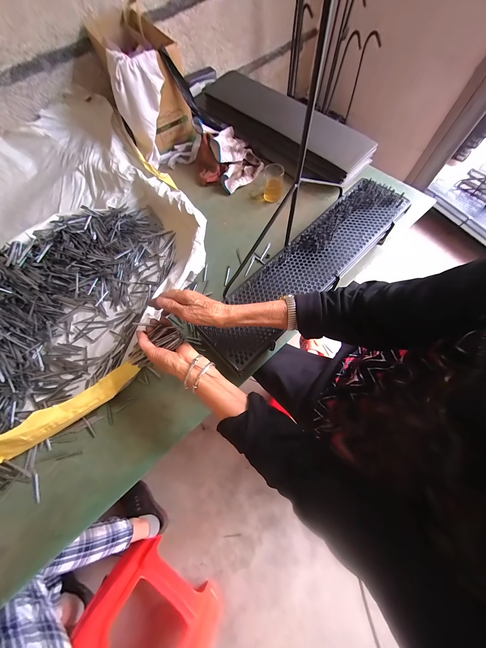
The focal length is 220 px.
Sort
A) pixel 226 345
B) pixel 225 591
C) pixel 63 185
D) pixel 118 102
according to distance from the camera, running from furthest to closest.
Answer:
pixel 225 591 > pixel 63 185 > pixel 118 102 > pixel 226 345

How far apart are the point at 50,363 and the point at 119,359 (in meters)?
0.18

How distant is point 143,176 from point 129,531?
3.843 ft

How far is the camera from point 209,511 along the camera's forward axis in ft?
2.96

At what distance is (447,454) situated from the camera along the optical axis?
19.8 cm

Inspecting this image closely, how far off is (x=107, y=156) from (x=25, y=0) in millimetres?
416

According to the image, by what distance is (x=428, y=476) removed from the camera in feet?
0.66

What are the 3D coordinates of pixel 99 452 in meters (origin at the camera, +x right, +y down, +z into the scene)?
(-0.299, 0.269, 0.458)

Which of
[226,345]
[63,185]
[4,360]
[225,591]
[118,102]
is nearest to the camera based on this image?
[226,345]

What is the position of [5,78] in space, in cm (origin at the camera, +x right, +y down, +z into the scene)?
(-70.0, -72.3, 64.6)

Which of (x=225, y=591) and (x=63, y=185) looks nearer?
(x=63, y=185)

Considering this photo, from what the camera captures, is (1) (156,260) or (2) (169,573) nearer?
(1) (156,260)

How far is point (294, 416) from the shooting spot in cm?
53.1

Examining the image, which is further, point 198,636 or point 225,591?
point 225,591

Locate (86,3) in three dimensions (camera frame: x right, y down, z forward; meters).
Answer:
(-0.461, -0.940, 0.644)

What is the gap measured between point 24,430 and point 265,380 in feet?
1.65

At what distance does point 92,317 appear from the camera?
0.57 meters

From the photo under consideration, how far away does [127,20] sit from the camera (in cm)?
68.2

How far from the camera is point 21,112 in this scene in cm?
70.1

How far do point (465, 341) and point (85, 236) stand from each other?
2.739ft

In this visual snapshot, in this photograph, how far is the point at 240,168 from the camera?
0.71 metres

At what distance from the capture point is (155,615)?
2.686 ft

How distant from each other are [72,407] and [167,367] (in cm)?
25.2
